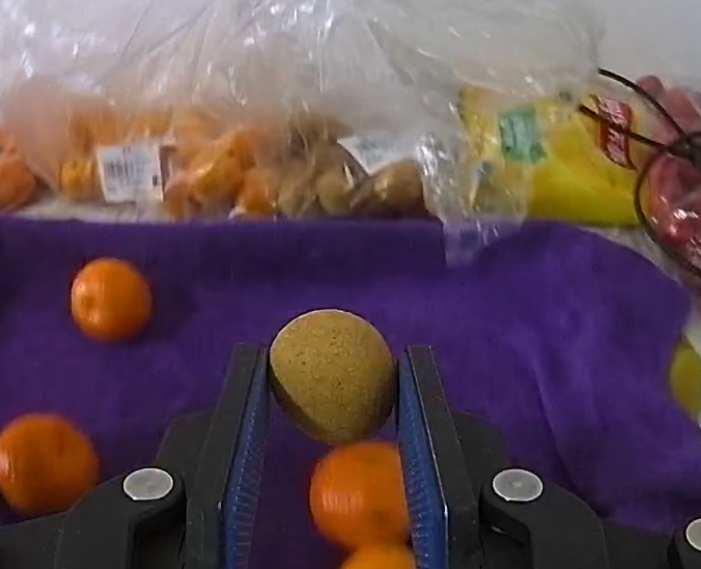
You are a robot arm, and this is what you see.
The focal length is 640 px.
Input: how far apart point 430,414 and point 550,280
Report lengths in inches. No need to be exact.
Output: About 8 in, straight-line.
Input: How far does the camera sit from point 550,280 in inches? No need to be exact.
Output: About 12 in from the camera.
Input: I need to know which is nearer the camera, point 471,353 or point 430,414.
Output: Point 430,414 is in front.
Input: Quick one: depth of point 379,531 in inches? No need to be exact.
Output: Maybe 8 in.
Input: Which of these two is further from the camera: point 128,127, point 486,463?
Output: That's point 128,127.
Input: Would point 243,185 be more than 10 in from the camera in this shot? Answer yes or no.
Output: yes
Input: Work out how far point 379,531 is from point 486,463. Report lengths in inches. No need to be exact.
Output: That's roughly 5 in.
